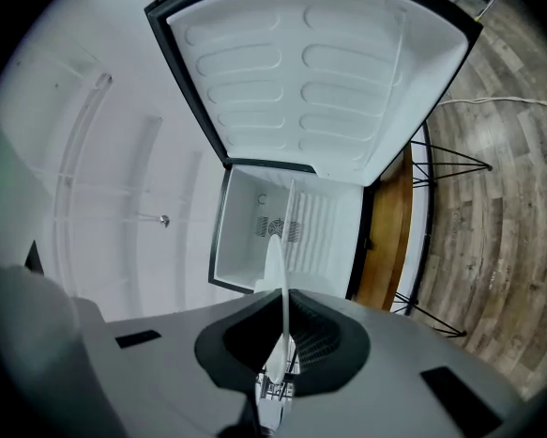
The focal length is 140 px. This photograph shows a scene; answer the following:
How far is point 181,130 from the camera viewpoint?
2.509 metres

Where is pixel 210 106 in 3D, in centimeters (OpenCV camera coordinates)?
(-16.5, -28.3, 29.1)

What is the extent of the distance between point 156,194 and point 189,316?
3.562 metres

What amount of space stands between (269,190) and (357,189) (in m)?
0.417

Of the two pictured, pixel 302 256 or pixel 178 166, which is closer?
pixel 302 256

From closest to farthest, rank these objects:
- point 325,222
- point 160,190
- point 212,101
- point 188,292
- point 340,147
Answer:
point 212,101, point 340,147, point 325,222, point 160,190, point 188,292

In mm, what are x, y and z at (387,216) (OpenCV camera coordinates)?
(356, -7, 364)

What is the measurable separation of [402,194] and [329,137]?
0.259m

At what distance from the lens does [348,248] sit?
498mm

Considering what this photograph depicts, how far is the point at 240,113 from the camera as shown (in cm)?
30.7

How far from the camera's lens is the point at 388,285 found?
0.982 ft

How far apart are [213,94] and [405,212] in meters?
0.577

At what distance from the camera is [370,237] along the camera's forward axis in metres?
0.453

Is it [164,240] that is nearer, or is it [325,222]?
[325,222]

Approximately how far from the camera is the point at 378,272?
361 mm

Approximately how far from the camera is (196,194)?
3511mm

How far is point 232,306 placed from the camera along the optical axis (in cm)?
7.3

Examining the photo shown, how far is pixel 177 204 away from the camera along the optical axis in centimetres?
314.0

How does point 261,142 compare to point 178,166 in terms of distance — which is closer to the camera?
point 261,142

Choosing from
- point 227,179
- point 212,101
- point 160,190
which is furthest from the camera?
point 160,190

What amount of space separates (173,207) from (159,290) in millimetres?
2184

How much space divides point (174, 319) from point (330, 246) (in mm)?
683

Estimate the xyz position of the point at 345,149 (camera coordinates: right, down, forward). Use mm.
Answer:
(199, -193, 341)
